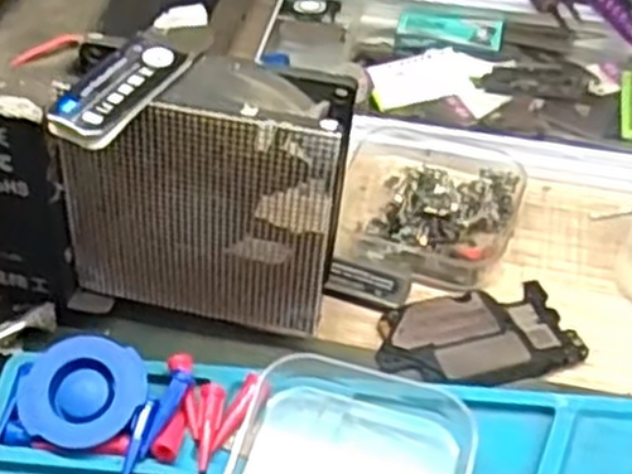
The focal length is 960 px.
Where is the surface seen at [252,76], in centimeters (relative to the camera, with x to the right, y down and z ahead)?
(-1.8, -4.4, 26.7)

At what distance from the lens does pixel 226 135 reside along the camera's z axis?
25.6cm

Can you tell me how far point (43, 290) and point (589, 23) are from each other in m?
0.257

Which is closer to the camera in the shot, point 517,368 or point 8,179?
point 8,179

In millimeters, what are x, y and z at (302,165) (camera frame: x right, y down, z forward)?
(-4, -19, 257)

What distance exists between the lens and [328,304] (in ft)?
1.071

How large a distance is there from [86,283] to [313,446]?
92mm

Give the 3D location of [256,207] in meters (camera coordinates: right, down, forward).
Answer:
(-0.017, -0.008, 0.273)

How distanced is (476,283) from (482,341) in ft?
0.087

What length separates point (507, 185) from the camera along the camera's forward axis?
35.0 cm

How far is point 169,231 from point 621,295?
0.516 feet

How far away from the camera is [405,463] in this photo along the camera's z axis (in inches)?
10.87

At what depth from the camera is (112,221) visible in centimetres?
29.0

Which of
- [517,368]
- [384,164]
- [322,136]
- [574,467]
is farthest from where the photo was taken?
[384,164]

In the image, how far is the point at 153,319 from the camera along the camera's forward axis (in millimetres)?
311

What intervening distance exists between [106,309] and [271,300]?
0.182 feet

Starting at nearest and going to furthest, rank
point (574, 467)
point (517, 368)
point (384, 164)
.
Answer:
point (574, 467)
point (517, 368)
point (384, 164)

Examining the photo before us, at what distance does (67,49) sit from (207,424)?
0.115 meters

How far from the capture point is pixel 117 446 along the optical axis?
270 millimetres

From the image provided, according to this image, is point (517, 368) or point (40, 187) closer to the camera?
point (40, 187)

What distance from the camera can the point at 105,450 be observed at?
0.883 ft

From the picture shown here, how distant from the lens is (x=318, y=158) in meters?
0.254

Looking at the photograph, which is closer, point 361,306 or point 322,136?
point 322,136
